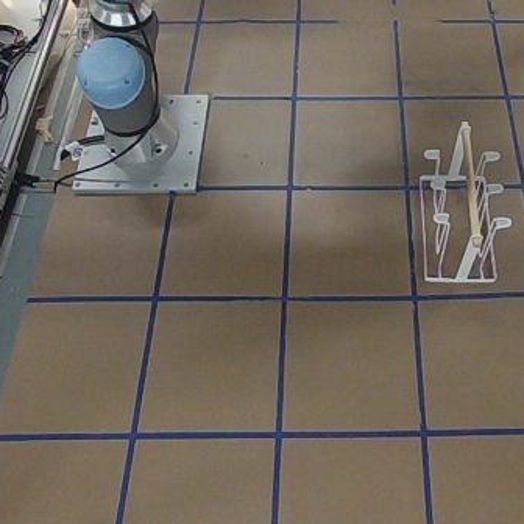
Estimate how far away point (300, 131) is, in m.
1.254
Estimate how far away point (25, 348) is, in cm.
102.1
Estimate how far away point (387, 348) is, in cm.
101.4
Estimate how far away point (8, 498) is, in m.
0.900
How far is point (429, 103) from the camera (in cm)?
129.3
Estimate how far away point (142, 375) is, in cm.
99.7
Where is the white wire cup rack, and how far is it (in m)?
(459, 226), 1.132 m
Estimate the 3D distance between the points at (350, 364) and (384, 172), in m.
0.408
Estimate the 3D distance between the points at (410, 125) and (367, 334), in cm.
48.4
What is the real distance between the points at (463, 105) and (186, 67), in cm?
65.1
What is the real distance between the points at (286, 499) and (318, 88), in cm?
84.9
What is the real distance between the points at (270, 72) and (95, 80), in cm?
43.3
